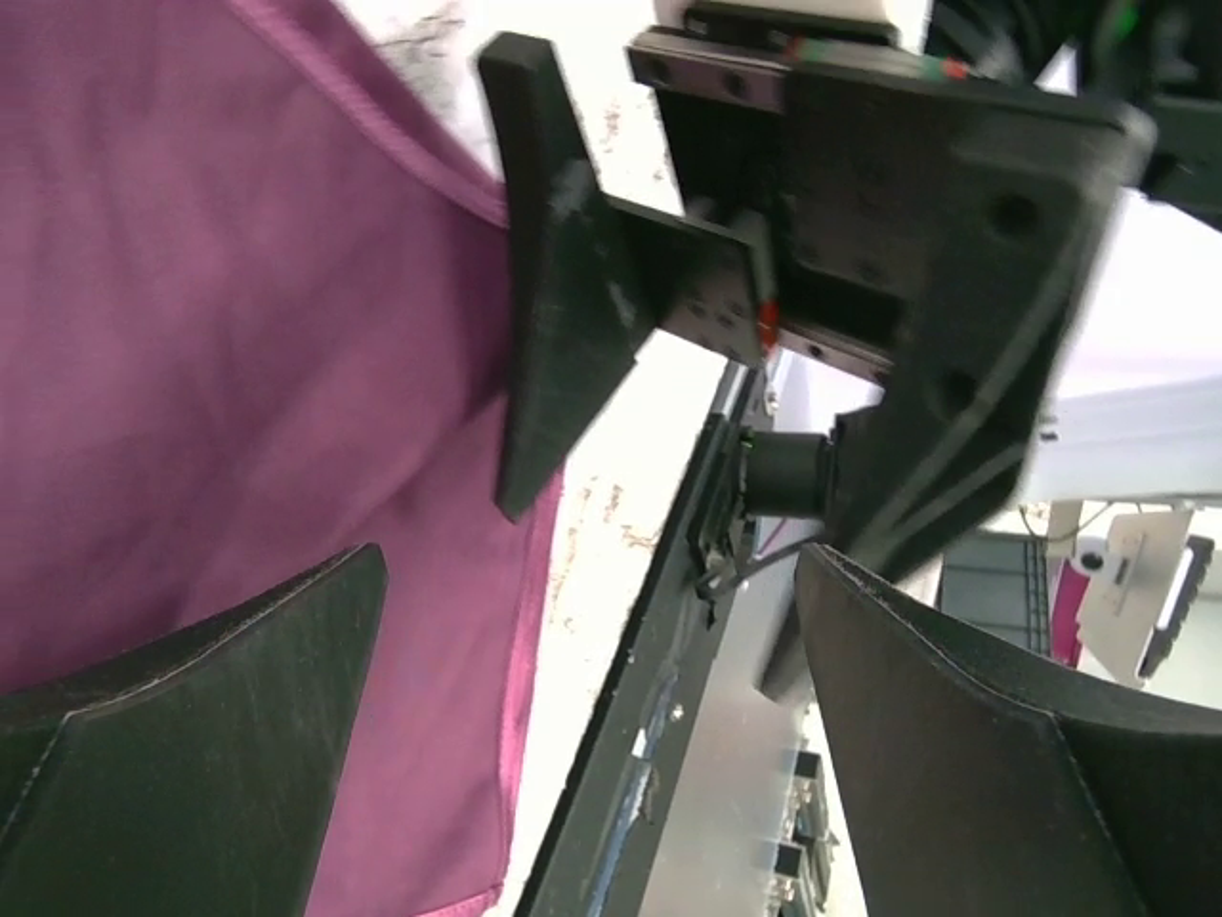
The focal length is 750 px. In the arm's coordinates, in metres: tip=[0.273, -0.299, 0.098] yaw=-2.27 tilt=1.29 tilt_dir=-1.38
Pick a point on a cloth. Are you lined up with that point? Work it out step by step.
Cloth: at (256, 258)
Where the gripper would land if lowered straight down: (290, 541)
Gap right in the image ≈ -0.011 m
Gap up in the image ≈ 0.067 m
Image right, in the arm's axes = (cos(yaw), sin(yaw)) = (cos(-2.27), sin(-2.27)) = (-0.644, -0.765)
Image up, in the arm's axes = (-sin(yaw), cos(yaw)) = (0.765, -0.644)
Move = gap right × image right + gap up × image up = -0.011 × (-0.644, -0.765) + 0.067 × (0.765, -0.644) = (0.058, -0.035) m
New position = tip + move = (0.273, -0.299) + (0.058, -0.035) = (0.331, -0.334) m
Distance to move = √(0.058² + (-0.035)²) = 0.068 m
Lined up (within 0.02 m)? 0.068 ≥ 0.02, so no
